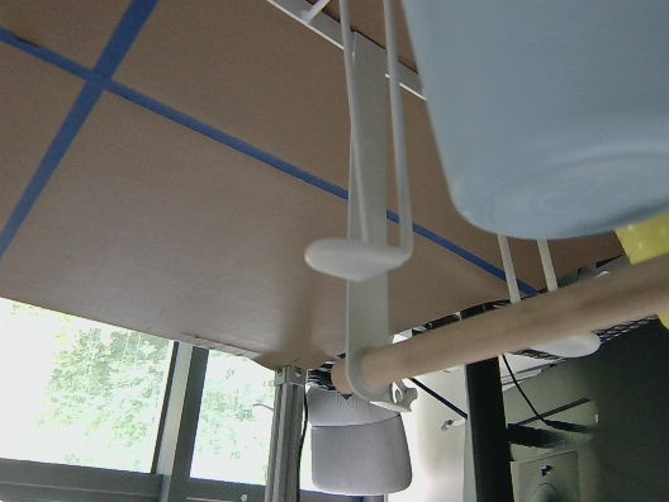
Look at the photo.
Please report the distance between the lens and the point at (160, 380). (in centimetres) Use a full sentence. From the lens, the point at (160, 380) is about 221 centimetres away.
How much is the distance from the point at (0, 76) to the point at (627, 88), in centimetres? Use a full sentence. From the point at (0, 76) to the point at (627, 88) it is 34 centimetres.
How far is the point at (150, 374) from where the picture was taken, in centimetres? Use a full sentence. Looking through the camera, the point at (150, 374) is about 219 centimetres away.
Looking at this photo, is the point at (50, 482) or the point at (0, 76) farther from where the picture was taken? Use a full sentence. Of the point at (50, 482) and the point at (0, 76), the camera is farther from the point at (50, 482).
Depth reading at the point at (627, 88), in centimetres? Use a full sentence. The range from the camera to the point at (627, 88) is 10 centimetres.
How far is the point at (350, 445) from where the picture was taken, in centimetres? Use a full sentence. The point at (350, 445) is at a depth of 222 centimetres.
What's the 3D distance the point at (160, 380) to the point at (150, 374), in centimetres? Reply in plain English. Straight-line distance, the point at (160, 380) to the point at (150, 374): 4 centimetres.
